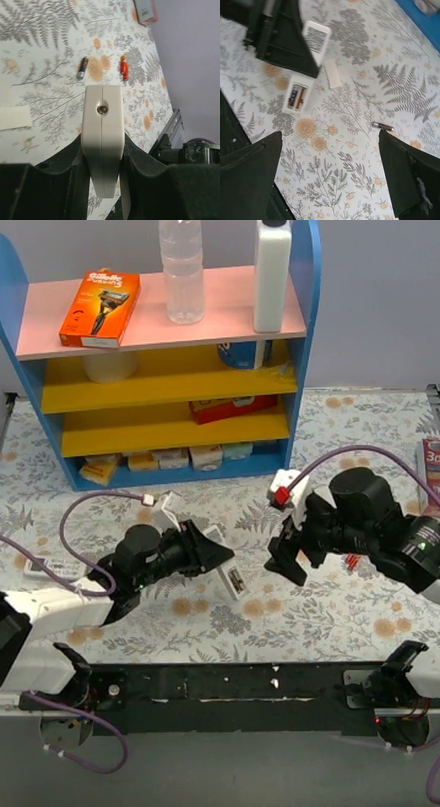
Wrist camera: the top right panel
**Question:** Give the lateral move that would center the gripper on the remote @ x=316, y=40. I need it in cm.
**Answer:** 2.0 cm to the left

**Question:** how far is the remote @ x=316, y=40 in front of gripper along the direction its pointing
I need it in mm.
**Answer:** 144 mm

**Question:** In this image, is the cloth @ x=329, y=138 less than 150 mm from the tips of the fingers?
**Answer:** No

